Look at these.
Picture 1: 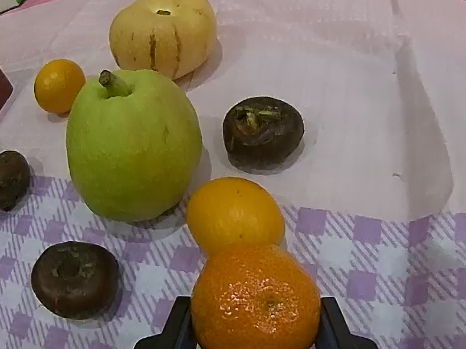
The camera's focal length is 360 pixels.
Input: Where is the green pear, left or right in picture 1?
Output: Left
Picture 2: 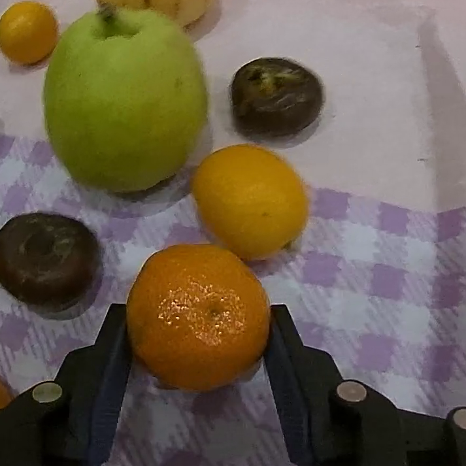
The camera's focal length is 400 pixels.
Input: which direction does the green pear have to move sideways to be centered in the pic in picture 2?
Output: Right
